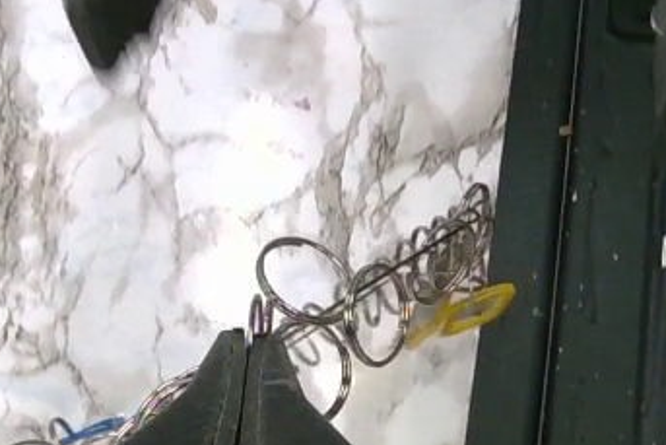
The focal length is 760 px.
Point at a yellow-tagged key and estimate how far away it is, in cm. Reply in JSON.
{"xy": [449, 317], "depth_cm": 38.1}
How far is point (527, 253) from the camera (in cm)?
39.0
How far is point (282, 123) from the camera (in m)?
0.41
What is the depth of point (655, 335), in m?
0.38
